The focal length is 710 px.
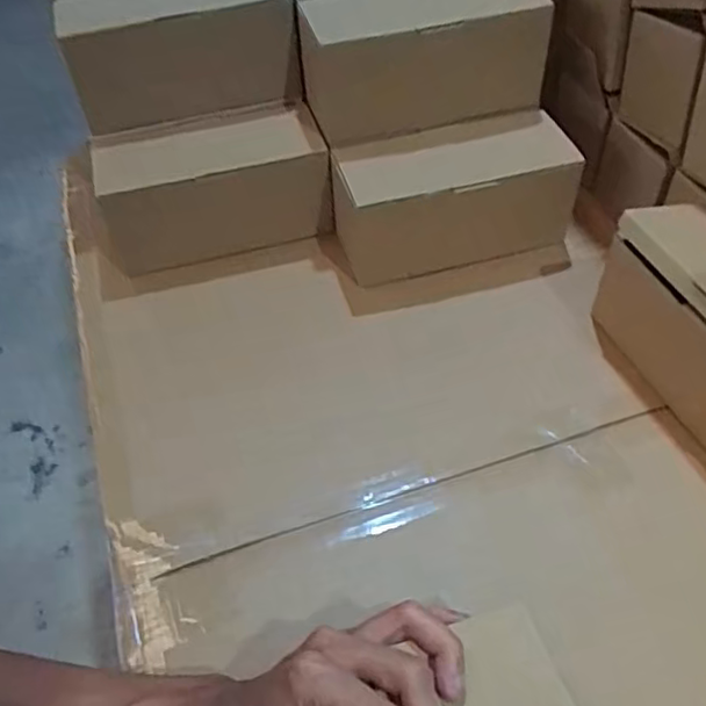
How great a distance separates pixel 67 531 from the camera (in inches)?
55.93

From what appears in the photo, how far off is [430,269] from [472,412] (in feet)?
0.558

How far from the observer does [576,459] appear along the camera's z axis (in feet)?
1.822

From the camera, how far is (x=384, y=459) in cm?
56.5

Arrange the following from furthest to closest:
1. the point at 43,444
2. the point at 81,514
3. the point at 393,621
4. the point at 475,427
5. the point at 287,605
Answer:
the point at 43,444
the point at 81,514
the point at 475,427
the point at 287,605
the point at 393,621

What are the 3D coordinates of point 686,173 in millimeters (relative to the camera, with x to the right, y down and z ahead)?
(296, -159, 630)

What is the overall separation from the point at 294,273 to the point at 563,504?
1.090 ft

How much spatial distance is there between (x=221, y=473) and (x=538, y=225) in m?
0.378

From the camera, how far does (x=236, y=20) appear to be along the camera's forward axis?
0.695 metres

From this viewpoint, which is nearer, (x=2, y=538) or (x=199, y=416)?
(x=199, y=416)

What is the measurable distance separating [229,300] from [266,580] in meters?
0.285

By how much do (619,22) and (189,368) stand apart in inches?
19.87

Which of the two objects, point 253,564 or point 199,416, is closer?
point 253,564

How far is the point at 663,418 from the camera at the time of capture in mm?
571

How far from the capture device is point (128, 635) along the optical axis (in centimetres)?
47.9

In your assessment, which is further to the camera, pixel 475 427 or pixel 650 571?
pixel 475 427

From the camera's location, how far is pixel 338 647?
1.163 ft

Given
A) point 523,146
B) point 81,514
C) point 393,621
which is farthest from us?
point 81,514

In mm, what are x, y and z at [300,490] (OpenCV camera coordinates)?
(-41, 106, 550)

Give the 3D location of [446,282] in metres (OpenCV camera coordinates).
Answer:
(0.091, -0.068, 0.692)

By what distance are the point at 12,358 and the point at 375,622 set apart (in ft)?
5.429

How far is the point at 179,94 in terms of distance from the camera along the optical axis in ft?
2.679

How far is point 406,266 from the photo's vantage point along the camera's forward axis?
68.2 cm
